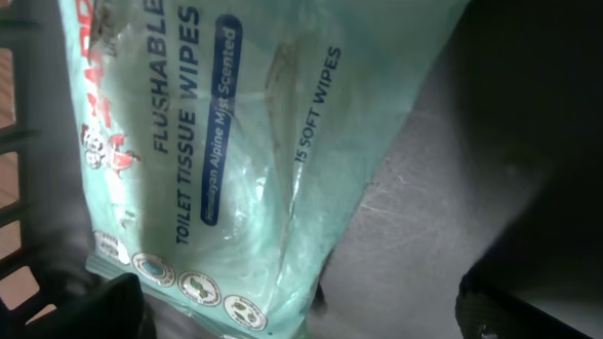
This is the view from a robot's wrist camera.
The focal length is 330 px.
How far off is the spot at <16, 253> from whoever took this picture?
Looks like 131 mm.

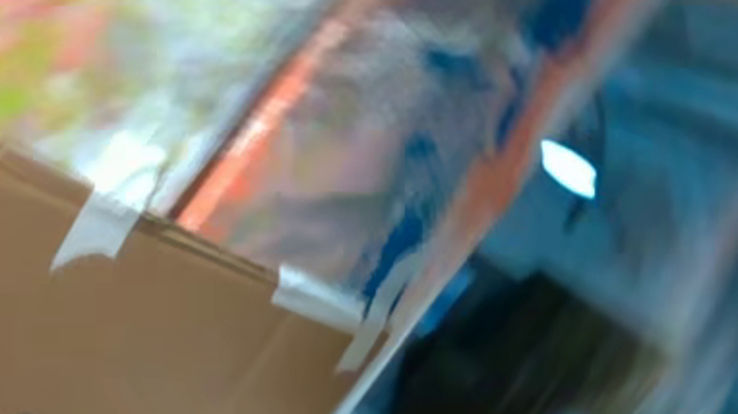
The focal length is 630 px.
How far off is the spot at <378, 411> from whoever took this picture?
Looks like 918 mm.

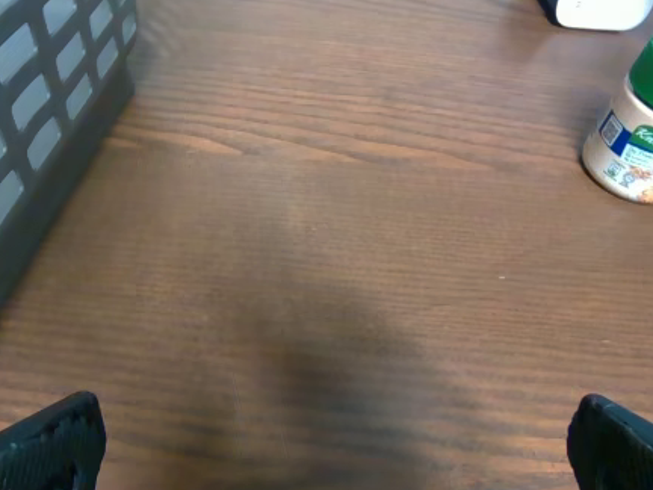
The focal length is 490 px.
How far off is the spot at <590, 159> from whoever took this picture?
Looks like 309 mm.

